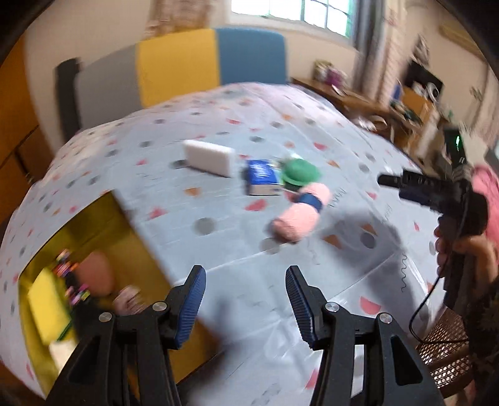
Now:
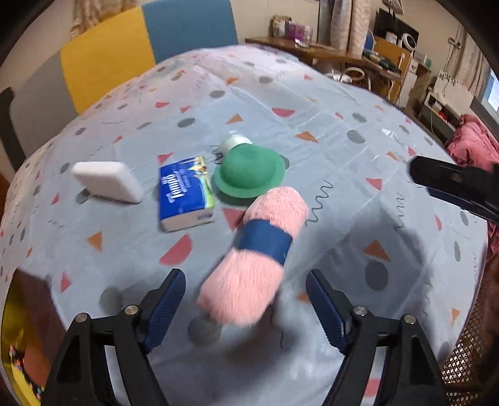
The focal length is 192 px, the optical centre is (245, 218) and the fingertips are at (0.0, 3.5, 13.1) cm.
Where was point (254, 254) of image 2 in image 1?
[306, 204]
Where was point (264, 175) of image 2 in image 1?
[309, 176]
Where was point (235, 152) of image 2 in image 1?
[294, 161]
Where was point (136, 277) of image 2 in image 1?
[228, 214]
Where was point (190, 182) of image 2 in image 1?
[269, 171]
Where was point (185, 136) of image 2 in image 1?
[257, 147]
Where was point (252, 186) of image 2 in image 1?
[302, 180]
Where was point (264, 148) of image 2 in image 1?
[310, 163]
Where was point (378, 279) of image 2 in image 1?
[369, 242]
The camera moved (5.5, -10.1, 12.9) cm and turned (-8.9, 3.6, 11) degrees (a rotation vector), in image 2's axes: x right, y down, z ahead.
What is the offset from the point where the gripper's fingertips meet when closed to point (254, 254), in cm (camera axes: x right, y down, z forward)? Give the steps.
Same point in image 1: (306, 204)
Lens distortion: small
Without the rotation = (306, 204) rotated by (8.9, -3.6, -11) degrees = (288, 164)
Disparity in y = 164 - 254 = -90 px
Pixels from centre = 164 - 218 = -54 px
Depth = (focal length * move down - pixels from centre * move ahead) / disparity = (192 * (-10.1) - (-54) * 12.9) / (-90) = (-1939.2 - (-696.6)) / (-90) = -1242.6 / (-90) = 13.8 cm
Right of the camera = (x - centre x) * depth / focal length = (254 - 245) * 13.8 / 192 = 0.6 cm
Down from the camera = (y - centre y) * depth / focal length = (254 - 218) * 13.8 / 192 = 2.6 cm
Offset = (right, down, depth) - fingertips = (0.6, 2.6, 13.8) - (0.0, 3.5, 13.1) = (0.6, -0.9, 0.7) cm
Would the fingertips close on that exact spot? maybe
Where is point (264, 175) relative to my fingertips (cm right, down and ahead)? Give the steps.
Same point in image 1: (309, 176)
Lens distortion: too large to triangulate
Estimated depth ~ 18.1 cm
Right of the camera = (x - centre x) * depth / focal length = (264 - 245) * 18.1 / 192 = 1.8 cm
Down from the camera = (y - centre y) * depth / focal length = (175 - 218) * 18.1 / 192 = -4.1 cm
Offset = (right, down, depth) - fingertips = (1.8, -4.1, 18.1) - (0.0, 3.5, 13.1) = (1.8, -7.6, 5.0) cm
Would the fingertips close on that exact spot? no
